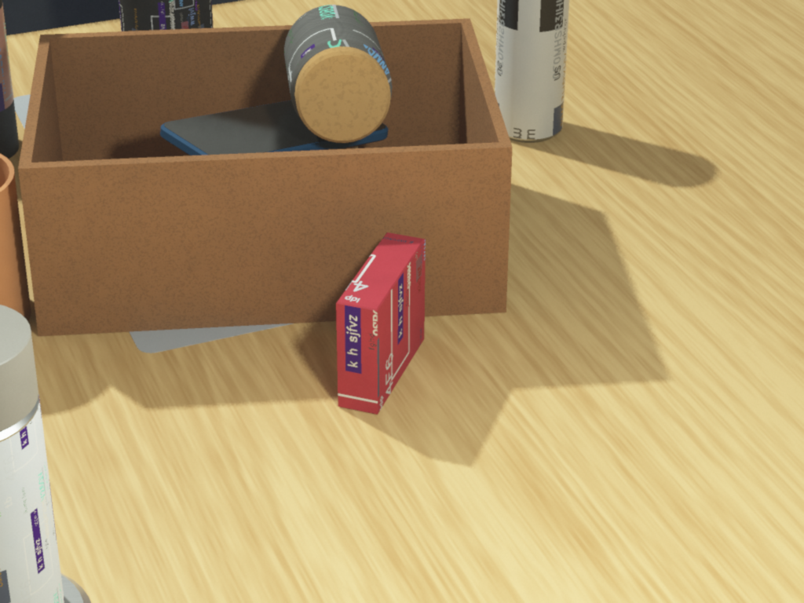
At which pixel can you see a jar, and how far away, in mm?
[337,74], 1170 mm

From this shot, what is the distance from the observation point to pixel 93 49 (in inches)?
50.67

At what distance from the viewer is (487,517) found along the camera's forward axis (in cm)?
102.5

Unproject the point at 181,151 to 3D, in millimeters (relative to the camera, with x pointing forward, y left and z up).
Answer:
(1335, 158, 108)

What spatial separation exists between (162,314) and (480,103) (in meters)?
0.25

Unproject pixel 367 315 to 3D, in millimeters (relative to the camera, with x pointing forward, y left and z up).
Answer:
(1072, 20, -8)

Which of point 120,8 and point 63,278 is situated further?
point 120,8

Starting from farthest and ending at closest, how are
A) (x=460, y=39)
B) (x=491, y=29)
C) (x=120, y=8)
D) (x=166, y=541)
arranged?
(x=491, y=29) > (x=120, y=8) > (x=460, y=39) > (x=166, y=541)

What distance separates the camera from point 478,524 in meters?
1.02

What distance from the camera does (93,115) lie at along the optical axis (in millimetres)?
1313

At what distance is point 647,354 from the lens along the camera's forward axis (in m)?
1.16

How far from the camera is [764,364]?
115.4cm

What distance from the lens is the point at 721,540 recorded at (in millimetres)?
1008

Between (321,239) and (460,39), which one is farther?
(460,39)

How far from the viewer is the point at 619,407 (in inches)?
43.86

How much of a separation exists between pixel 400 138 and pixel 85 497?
42.1cm

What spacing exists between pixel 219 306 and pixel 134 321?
5.5cm

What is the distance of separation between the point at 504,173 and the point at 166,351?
23.9cm
